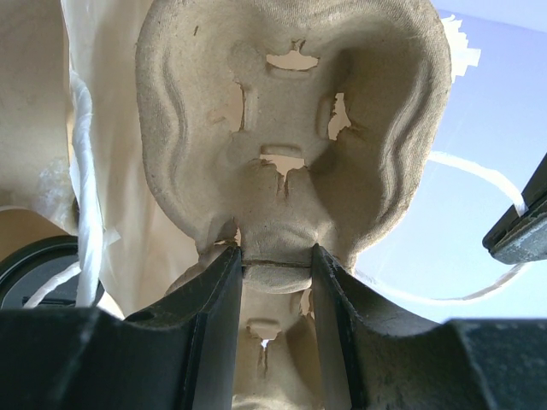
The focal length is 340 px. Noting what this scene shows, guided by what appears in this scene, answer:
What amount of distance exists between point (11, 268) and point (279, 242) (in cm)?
20.6

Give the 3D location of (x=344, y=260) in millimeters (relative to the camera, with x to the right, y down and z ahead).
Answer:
(27, 22, 144)

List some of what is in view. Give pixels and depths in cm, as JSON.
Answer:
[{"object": "pulp cup carrier", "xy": [291, 128], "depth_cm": 15.1}]

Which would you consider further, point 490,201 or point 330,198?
point 490,201

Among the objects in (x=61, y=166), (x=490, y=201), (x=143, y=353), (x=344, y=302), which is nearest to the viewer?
(x=143, y=353)

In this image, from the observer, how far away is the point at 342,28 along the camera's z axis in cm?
11.4

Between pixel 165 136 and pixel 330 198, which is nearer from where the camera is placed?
pixel 165 136

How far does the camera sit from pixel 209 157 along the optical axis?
0.14 metres

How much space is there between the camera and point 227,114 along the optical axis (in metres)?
0.14

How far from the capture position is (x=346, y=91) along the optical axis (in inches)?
5.64

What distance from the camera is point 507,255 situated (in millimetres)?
156

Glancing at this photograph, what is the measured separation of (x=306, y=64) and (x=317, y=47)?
0.046 feet

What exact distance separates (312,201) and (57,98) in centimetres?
26.2

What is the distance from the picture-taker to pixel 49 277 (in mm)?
249

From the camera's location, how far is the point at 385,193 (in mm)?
131

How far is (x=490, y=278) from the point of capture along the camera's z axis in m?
0.60

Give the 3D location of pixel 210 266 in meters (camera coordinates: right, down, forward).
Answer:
(-0.024, 0.019, 0.117)

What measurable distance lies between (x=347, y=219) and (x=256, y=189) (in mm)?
41
